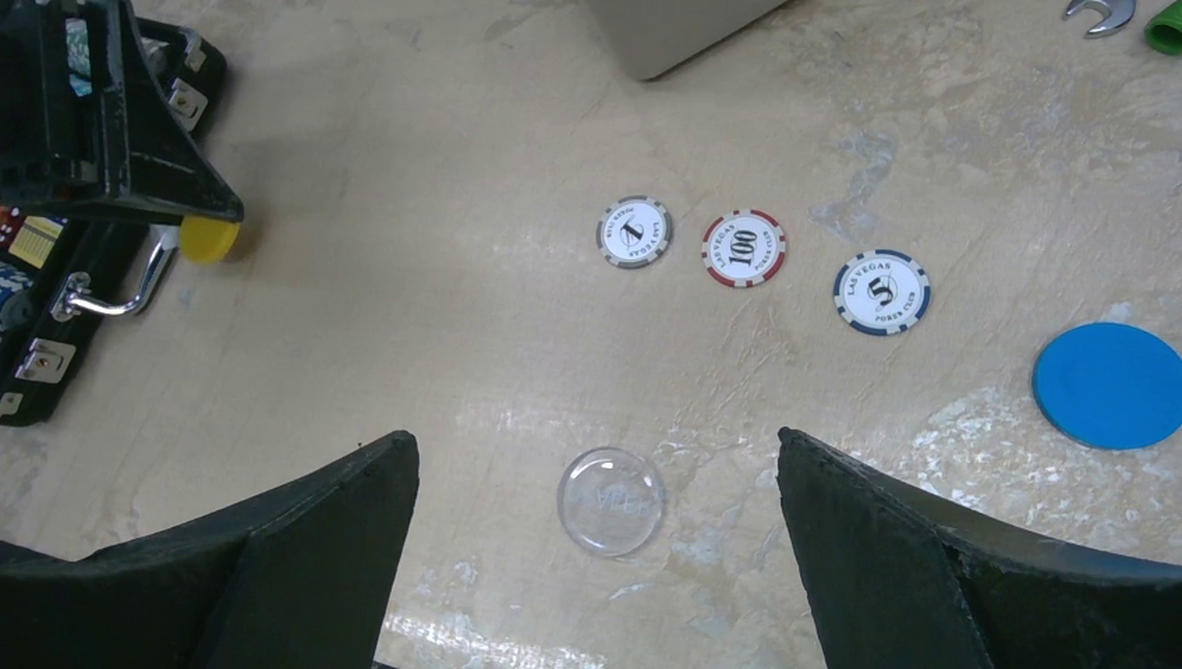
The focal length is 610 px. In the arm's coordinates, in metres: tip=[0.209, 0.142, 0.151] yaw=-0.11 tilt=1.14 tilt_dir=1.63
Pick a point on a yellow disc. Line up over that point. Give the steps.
Yellow disc: at (206, 233)
Going straight down, the gripper lands at: (698, 486)
Offset right in the picture: about -0.288 m
Offset up in the picture: about 0.152 m
Picture right, in the arm's axes = (cos(yaw), sin(yaw)) = (cos(-0.11), sin(-0.11)) = (0.994, -0.110)
Picture up, in the arm's axes = (-sin(yaw), cos(yaw)) = (0.110, 0.994)
Move = offset right * picture right + offset up * picture up = -0.288 * (0.994, -0.110) + 0.152 * (0.110, 0.994) = (-0.270, 0.183) m
New position = tip + move = (0.209, 0.142) + (-0.270, 0.183) = (-0.061, 0.325) m
Length of the move = sqrt((-0.270)^2 + 0.183^2) = 0.326 m
Lined up before the move (within 0.02 m)? 0.326 >= 0.02, so no
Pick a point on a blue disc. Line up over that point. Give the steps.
Blue disc: at (1106, 368)
Going straight down, the gripper lands at: (698, 486)
Offset right in the picture: about 0.164 m
Offset up in the picture: about 0.041 m
Picture right, in the arm's axes = (cos(yaw), sin(yaw)) = (cos(-0.11), sin(-0.11)) = (0.994, -0.110)
Picture up, in the arm's axes = (-sin(yaw), cos(yaw)) = (0.110, 0.994)
Move = offset right * picture right + offset up * picture up = 0.164 * (0.994, -0.110) + 0.041 * (0.110, 0.994) = (0.168, 0.023) m
New position = tip + move = (0.209, 0.142) + (0.168, 0.023) = (0.377, 0.165) m
Length of the move = sqrt(0.168^2 + 0.023^2) = 0.170 m
Lined up before the move (within 0.02 m)? 0.170 >= 0.02, so no
